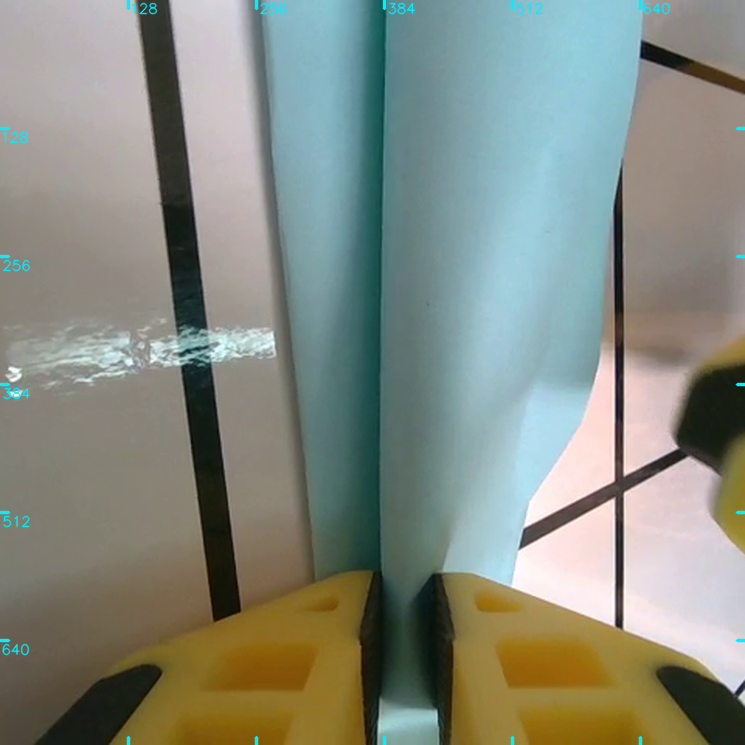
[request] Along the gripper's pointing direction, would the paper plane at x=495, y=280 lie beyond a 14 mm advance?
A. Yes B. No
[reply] A
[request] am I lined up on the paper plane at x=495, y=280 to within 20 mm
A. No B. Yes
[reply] A
